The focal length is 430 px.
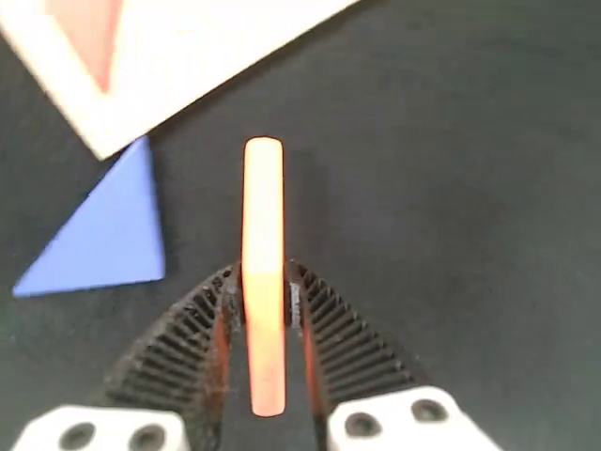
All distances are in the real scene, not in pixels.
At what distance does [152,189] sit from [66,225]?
0.030 m

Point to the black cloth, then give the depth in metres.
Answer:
(450, 187), 0.166 metres

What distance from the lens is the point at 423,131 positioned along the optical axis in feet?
0.509

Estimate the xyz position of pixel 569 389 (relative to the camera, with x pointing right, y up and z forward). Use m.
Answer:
(0.143, -0.089, 0.222)

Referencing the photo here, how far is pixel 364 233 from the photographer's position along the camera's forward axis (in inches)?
6.47

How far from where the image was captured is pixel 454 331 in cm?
19.2

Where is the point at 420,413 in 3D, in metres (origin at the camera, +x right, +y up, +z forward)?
(0.023, -0.035, 0.078)

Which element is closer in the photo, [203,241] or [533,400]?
[203,241]

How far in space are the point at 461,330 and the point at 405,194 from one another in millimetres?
74

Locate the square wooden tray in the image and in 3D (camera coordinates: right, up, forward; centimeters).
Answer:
(187, 57), at (-3.1, 4.7, 12.5)

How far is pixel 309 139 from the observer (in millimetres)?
147

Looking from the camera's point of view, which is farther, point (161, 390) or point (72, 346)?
point (72, 346)

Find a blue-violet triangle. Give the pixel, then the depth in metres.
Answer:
(107, 236), 0.137 metres

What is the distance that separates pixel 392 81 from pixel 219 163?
6.5 centimetres

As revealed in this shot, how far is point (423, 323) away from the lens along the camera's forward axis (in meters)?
0.187

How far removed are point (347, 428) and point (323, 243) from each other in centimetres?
9.2

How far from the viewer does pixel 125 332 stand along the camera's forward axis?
15.6 centimetres

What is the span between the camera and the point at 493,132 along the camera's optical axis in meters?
0.162

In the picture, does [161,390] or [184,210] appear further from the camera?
[184,210]

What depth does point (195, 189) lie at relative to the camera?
14.4 centimetres
